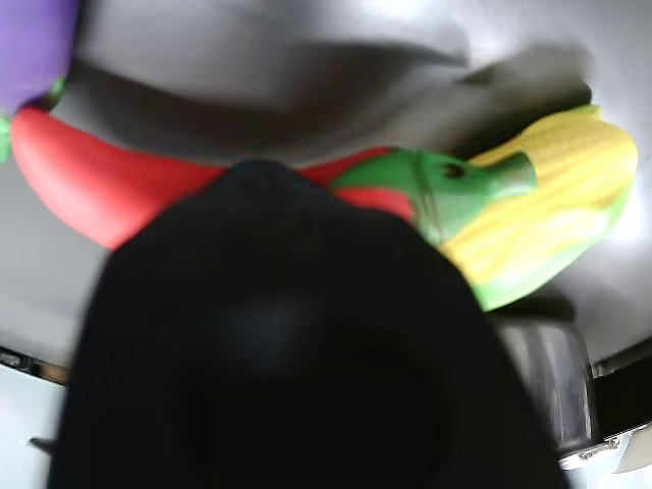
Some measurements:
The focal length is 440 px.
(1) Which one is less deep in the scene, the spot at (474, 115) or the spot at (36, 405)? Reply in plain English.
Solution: Going with the spot at (474, 115).
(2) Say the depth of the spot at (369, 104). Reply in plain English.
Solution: It's roughly 12.2cm from the lens.
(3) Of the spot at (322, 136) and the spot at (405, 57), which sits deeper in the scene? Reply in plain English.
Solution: My answer is the spot at (322, 136).
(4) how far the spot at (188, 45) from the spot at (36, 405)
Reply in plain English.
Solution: My estimate is 44.6cm.
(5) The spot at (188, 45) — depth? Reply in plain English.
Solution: It's about 10.3cm away.
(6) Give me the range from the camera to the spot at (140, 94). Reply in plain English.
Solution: It's about 11.5cm away.
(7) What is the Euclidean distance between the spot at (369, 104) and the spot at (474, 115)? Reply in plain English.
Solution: Approximately 3.3cm.
